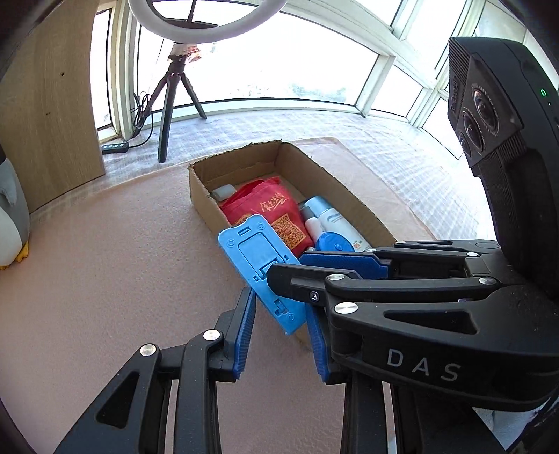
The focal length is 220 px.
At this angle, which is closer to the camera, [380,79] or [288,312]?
[288,312]

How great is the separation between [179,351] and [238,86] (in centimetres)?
61.2

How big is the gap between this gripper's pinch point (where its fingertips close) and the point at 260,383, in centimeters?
12.4

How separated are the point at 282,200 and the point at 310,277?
165mm

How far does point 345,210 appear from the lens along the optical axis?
0.984 feet

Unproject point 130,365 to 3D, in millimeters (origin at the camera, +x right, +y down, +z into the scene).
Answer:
(-53, 45, 52)

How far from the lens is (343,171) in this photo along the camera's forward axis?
1.425 feet

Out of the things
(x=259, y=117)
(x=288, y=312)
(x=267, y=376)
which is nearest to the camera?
(x=288, y=312)

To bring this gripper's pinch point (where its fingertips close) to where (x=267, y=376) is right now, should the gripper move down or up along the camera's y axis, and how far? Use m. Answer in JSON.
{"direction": "down", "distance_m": 0.106}

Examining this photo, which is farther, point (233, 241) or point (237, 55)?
point (237, 55)

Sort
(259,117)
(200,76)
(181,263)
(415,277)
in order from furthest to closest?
(259,117) → (200,76) → (181,263) → (415,277)

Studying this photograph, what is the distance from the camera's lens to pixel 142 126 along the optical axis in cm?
33.4

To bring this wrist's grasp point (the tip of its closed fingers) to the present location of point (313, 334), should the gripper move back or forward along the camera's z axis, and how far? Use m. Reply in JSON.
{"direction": "back", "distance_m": 0.046}

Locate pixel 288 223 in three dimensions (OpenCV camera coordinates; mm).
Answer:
(9, -17, 243)

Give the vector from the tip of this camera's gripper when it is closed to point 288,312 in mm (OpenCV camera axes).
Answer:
(5, 9, -8)

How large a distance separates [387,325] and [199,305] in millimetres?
205

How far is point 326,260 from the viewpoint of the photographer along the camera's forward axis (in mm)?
126

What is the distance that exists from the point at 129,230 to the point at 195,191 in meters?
0.107

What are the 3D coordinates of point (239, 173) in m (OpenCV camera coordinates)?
(-0.063, -0.097, 0.311)

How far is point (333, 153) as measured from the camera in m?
0.472

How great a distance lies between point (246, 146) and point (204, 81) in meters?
0.318

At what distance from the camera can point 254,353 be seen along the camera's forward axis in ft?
0.651

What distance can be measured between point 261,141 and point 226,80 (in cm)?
22.4

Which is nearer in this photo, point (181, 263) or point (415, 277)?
point (415, 277)

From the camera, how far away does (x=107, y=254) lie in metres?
0.206

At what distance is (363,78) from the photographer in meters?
0.670

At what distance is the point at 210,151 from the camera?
36.5 centimetres
